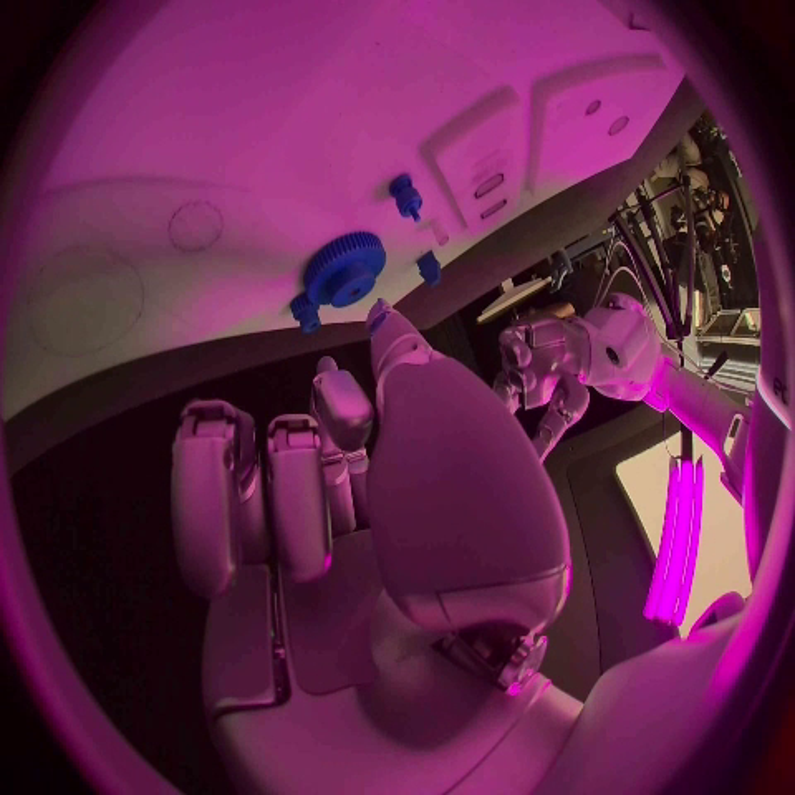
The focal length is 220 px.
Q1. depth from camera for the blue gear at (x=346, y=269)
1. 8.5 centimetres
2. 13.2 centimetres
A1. 2.

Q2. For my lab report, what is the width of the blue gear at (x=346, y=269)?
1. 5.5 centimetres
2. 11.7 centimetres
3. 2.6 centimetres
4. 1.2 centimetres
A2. 1.

